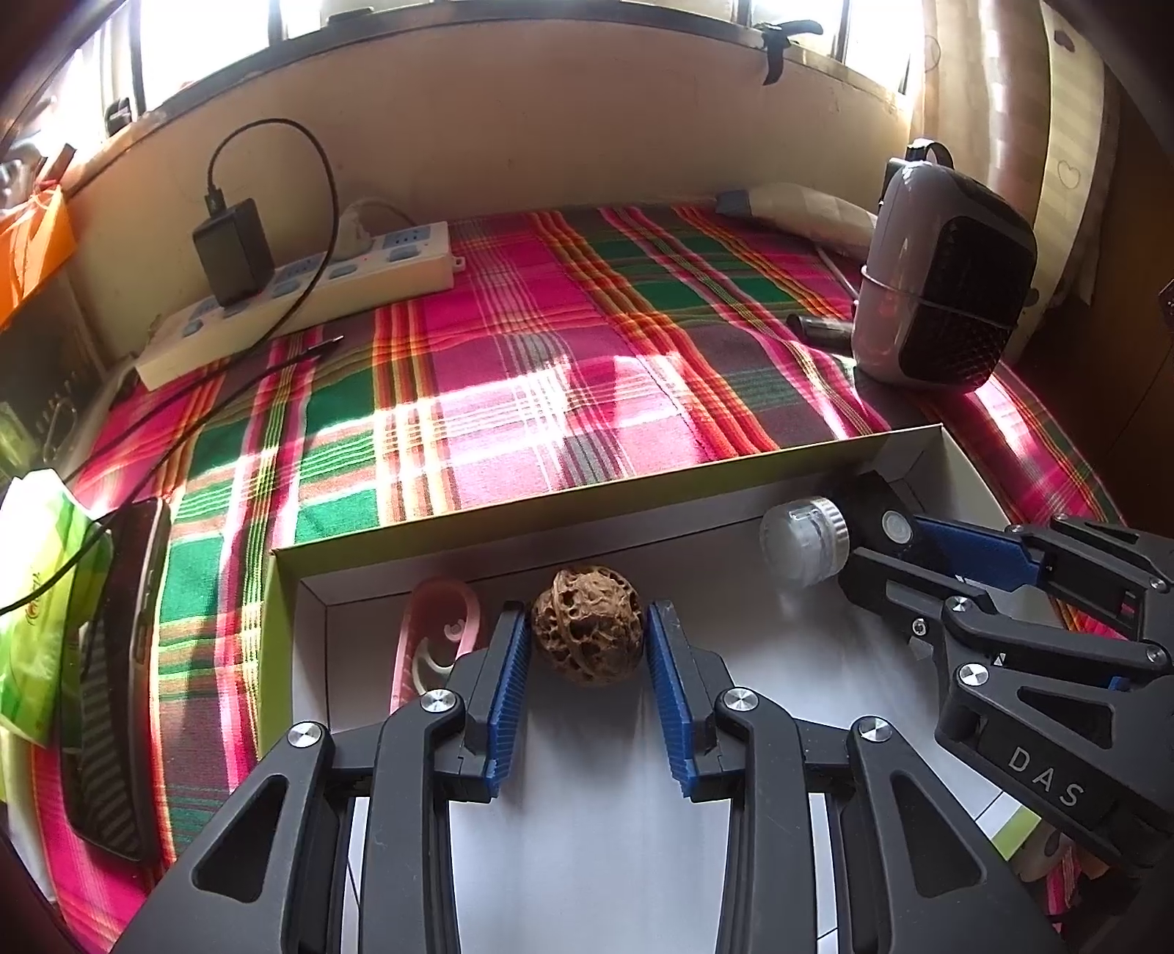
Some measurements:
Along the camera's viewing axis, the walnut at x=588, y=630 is 10 centimeters out.
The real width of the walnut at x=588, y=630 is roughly 3 centimeters.
